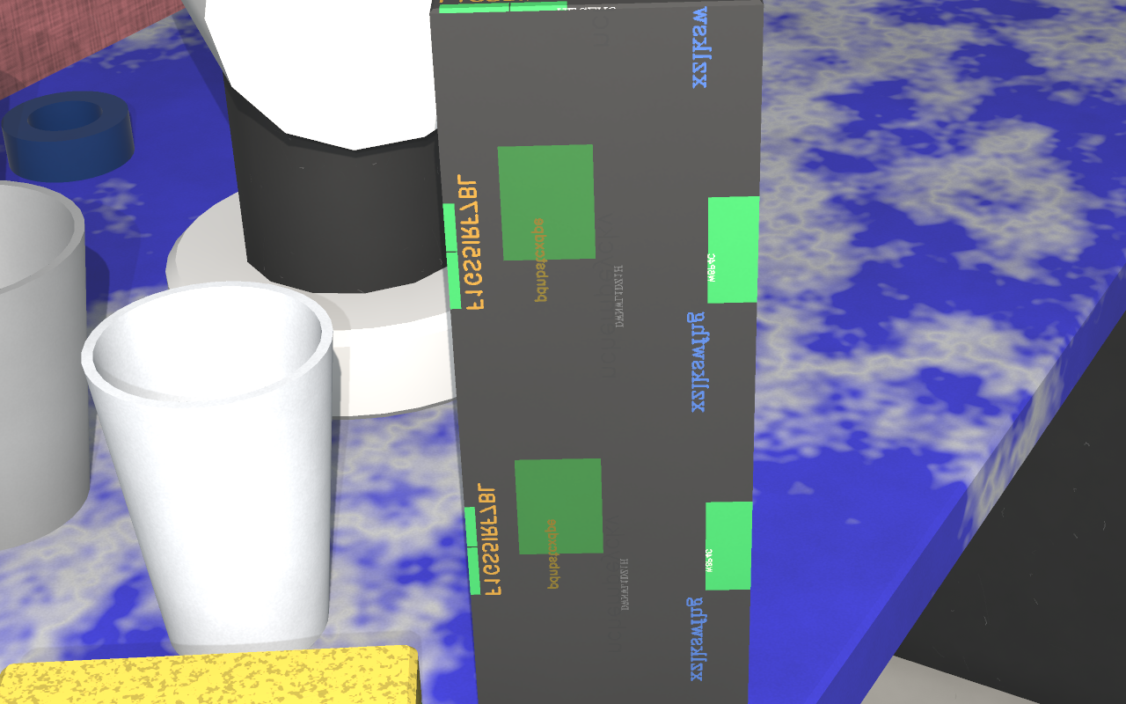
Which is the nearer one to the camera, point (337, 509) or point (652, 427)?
point (652, 427)

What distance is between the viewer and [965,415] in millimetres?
643

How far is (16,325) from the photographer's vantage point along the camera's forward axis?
0.55 metres

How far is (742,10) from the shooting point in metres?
0.41

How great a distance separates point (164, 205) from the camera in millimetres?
798

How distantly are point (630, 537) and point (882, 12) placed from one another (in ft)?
1.79

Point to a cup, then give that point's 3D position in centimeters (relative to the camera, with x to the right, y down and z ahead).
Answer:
(223,460), at (-8.7, 2.8, 49.6)

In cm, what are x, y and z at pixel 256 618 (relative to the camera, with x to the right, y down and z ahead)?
(-8.4, 7.3, 53.1)

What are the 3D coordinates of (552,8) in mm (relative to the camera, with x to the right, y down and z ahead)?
(-2, -73, 408)

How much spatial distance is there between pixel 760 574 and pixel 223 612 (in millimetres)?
158

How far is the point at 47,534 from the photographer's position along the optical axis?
601 mm

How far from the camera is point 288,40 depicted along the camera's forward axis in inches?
23.01

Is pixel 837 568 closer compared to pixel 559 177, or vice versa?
pixel 559 177

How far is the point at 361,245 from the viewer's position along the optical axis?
646 millimetres

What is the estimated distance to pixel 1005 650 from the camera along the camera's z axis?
5.164 feet

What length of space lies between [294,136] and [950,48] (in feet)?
1.32

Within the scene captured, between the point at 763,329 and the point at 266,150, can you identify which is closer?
the point at 266,150

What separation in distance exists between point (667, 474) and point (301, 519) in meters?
0.11
